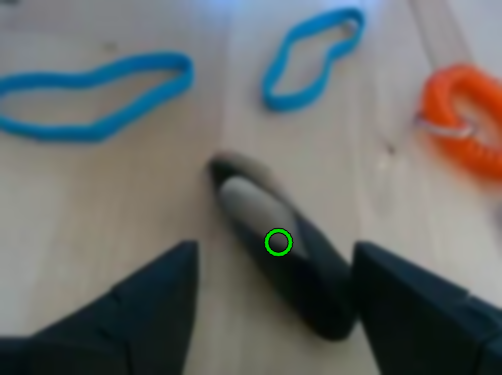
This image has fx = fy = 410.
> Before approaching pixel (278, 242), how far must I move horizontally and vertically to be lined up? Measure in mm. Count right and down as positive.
+1, -6
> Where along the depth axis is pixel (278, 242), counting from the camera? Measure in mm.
106
